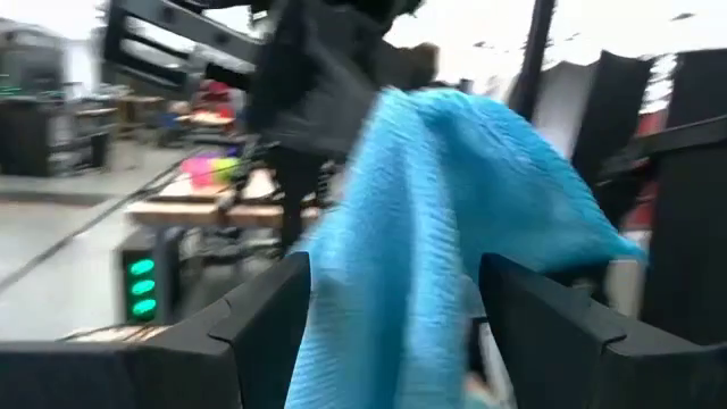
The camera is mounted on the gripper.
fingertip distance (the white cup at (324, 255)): Not in view
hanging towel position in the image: (442, 227)
